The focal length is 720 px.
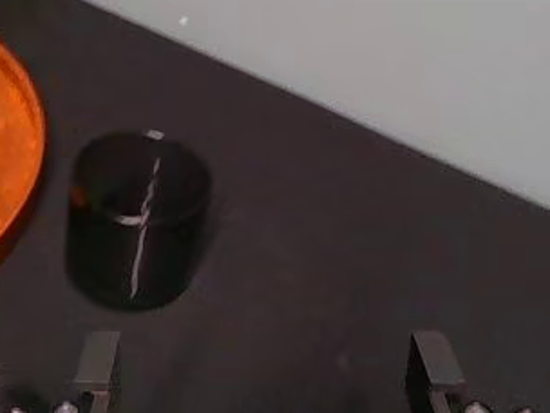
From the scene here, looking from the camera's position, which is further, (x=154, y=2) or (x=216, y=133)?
(x=154, y=2)

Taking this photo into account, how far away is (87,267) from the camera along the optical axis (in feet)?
1.07

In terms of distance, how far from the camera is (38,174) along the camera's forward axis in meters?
0.38

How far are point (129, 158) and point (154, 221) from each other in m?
0.06

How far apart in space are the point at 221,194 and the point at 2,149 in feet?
0.42

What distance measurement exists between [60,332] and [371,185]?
0.715 feet

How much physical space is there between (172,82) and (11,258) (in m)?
0.20

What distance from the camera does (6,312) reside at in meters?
0.32

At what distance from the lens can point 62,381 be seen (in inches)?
11.91

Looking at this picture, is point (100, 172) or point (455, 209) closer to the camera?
point (100, 172)

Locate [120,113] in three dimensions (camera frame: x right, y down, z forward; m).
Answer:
(-0.100, -0.060, 0.452)

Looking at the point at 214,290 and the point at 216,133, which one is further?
the point at 216,133

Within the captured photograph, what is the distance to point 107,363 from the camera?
0.17 meters

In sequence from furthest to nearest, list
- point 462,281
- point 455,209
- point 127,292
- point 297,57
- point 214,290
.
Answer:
1. point 297,57
2. point 455,209
3. point 462,281
4. point 214,290
5. point 127,292

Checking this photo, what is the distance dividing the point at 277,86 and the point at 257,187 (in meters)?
0.14

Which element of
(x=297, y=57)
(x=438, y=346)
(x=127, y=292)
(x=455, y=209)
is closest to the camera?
(x=438, y=346)

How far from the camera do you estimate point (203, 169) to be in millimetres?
347

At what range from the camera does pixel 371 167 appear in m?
0.47

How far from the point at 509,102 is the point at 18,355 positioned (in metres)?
0.34

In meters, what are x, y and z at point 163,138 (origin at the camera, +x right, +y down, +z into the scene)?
(-0.056, -0.034, 0.352)

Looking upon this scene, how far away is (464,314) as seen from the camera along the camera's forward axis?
1.273 ft

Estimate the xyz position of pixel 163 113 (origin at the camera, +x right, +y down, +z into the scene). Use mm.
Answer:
(-73, -62, 463)

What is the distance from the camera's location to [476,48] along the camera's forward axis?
460 mm
